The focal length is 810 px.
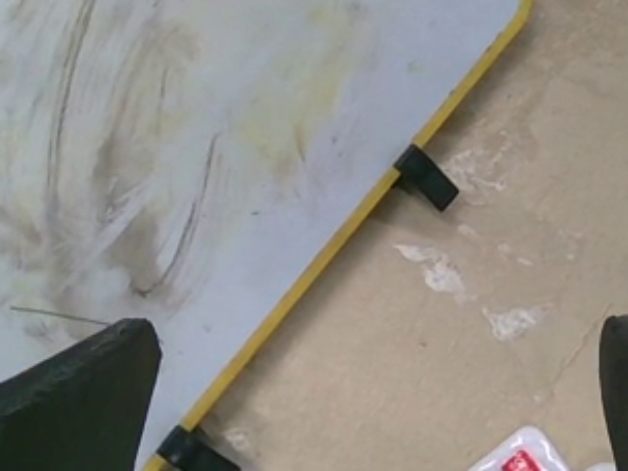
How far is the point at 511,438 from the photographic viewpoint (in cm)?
33.3

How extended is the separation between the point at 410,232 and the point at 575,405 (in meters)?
0.105

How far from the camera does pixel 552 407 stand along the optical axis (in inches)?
13.27

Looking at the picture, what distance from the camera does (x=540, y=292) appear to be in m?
0.350

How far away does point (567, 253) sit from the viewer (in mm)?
352

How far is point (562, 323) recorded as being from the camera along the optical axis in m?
0.345

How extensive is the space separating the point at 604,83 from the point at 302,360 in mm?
192

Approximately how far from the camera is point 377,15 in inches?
13.17

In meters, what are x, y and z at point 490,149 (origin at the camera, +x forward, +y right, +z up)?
(0.369, 0.083, 0.040)

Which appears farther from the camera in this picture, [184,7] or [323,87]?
[323,87]

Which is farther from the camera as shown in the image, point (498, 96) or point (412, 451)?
point (498, 96)

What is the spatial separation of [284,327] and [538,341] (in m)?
0.112

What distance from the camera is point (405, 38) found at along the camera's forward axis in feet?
1.116

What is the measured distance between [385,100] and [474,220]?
0.228 ft

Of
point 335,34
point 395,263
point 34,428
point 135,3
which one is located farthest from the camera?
point 395,263

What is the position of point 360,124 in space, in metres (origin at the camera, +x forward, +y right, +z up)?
(0.339, 0.020, 0.047)

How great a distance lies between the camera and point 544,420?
336 millimetres

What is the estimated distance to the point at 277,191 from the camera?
13.03 inches

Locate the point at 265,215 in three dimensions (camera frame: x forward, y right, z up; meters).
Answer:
(0.331, -0.019, 0.008)

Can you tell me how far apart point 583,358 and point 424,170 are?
107mm

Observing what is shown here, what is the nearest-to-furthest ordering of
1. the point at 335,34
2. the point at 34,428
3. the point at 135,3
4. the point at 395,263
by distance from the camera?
the point at 34,428 < the point at 135,3 < the point at 335,34 < the point at 395,263

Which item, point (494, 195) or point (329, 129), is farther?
point (494, 195)
